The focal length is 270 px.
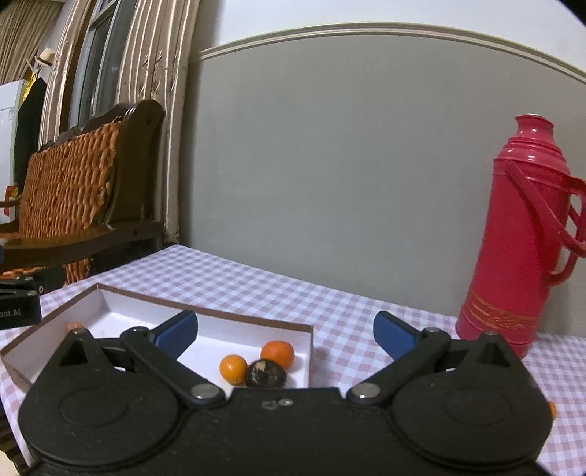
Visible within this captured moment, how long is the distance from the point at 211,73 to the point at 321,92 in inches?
13.13

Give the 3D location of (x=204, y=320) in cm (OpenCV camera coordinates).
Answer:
(-10.5, 9.4, 33.3)

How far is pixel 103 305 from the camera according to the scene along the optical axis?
347 millimetres

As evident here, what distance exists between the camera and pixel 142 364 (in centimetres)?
6.8

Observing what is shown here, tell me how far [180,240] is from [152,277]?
28.8 centimetres

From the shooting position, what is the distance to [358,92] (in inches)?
18.19

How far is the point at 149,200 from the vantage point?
680 millimetres

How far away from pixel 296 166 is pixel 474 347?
0.533 meters

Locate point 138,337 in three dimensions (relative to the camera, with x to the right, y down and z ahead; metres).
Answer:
(-0.050, 0.031, 0.080)

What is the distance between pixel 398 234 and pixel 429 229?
0.062 meters

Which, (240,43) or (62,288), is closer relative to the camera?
(62,288)

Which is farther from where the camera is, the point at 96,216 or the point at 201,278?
the point at 96,216

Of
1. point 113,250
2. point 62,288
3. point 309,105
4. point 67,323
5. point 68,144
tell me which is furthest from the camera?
point 68,144

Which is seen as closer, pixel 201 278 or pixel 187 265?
pixel 201 278

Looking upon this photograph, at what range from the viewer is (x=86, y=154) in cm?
64.6

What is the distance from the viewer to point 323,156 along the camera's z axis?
0.527 m

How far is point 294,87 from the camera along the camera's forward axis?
0.520 metres

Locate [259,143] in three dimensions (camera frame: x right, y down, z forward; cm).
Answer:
(-6.2, -23.6, 58.8)

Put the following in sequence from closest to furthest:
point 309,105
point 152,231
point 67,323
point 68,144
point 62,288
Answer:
point 67,323
point 62,288
point 309,105
point 152,231
point 68,144

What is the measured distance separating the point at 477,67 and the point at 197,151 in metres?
0.700

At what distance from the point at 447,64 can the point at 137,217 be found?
0.808 metres

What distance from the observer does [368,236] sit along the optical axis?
0.520 meters

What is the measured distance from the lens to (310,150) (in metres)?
0.538
